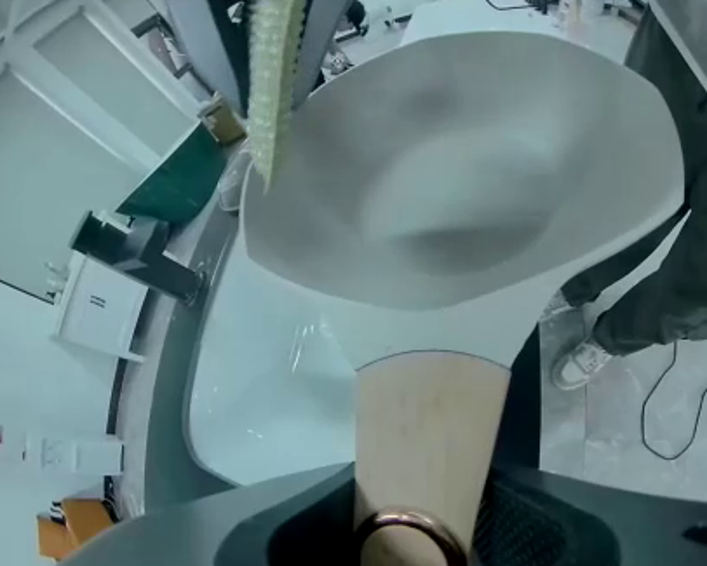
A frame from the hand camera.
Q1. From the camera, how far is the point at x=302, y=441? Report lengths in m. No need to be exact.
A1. 0.24

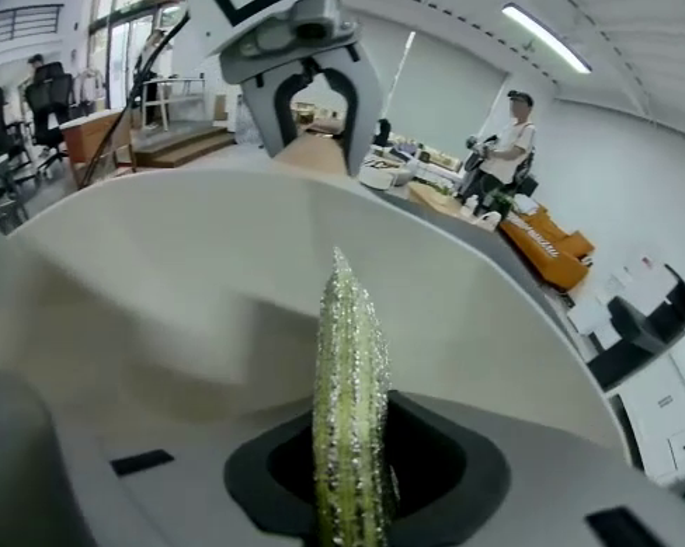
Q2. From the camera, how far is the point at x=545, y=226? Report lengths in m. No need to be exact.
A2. 2.29

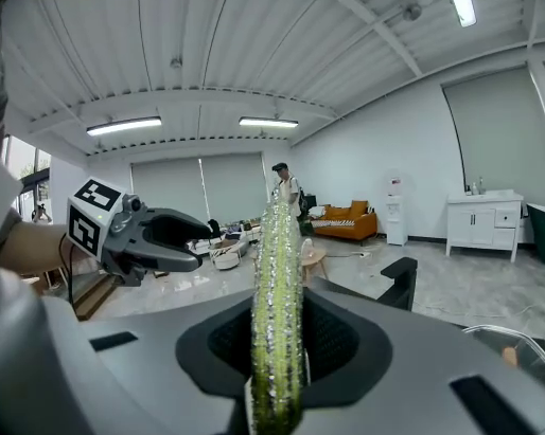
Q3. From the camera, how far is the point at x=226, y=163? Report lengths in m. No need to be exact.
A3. 4.25

